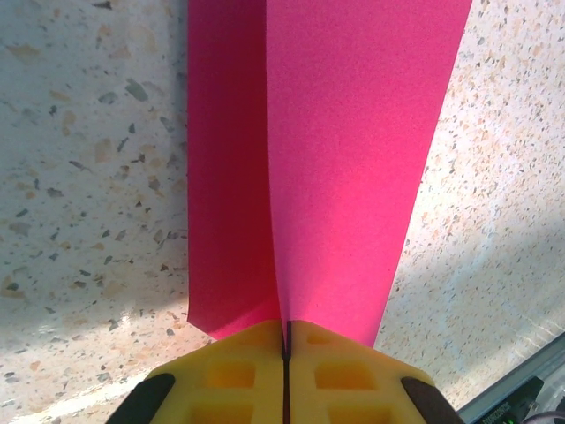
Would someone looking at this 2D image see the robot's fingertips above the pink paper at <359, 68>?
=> No.
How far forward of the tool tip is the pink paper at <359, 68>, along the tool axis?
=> The forward distance from the fingertips along the tool axis to the pink paper at <359, 68> is 4.1 cm.
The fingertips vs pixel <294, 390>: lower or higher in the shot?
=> The fingertips are higher in the shot.
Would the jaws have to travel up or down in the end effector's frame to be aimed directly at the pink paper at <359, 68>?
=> In the gripper frame, the vertical direction toward the pink paper at <359, 68> is up.
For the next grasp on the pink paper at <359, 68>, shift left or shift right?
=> In the photo, the pink paper at <359, 68> is found to the right of the gripper.
